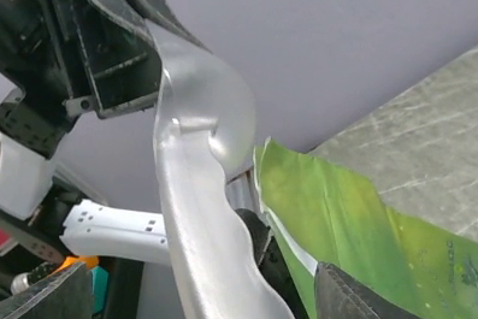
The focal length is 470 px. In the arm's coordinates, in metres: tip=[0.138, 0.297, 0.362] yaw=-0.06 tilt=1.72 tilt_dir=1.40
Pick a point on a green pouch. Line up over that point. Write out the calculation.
Green pouch: at (326, 213)
Where the gripper would land: (202, 272)
Error right in the image ≈ 0.022 m
Error up in the image ≈ 0.079 m
Image right, in the arm's axes = (cos(yaw), sin(yaw)) = (cos(-0.06), sin(-0.06)) = (0.998, -0.060)
Image up, in the arm's axes = (-sin(yaw), cos(yaw)) = (0.060, 0.998)
Move = error right · image right + error up · image up = 0.022 · (0.998, -0.060) + 0.079 · (0.060, 0.998) = (0.027, 0.078) m
Goal = tip + move = (0.138, 0.297) + (0.027, 0.078) = (0.165, 0.375) m
Length of the move = √(0.027² + 0.078²) = 0.083 m
Lined up to begin with (within 0.02 m)? 0.083 ≥ 0.02, so no
